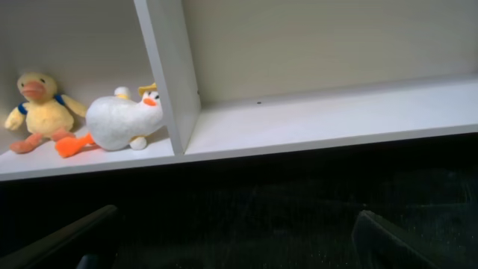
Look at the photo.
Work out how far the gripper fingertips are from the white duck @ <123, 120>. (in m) 0.283 meters
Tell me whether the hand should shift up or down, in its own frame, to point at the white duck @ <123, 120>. down
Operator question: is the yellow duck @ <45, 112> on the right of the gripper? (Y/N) N
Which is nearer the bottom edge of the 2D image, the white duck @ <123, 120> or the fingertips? the fingertips
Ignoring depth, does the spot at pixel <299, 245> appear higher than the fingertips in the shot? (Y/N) N
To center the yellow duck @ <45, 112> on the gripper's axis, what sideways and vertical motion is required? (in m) 0.316 meters left and 0.078 meters down
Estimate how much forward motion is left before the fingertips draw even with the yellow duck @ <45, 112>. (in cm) 28.6 centimeters
